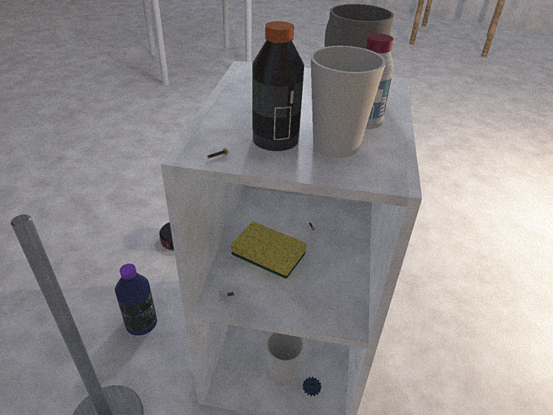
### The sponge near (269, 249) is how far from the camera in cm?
72.3

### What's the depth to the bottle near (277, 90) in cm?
47.2

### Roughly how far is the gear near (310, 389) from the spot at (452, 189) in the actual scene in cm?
83.7

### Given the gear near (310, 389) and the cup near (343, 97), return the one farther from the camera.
gear

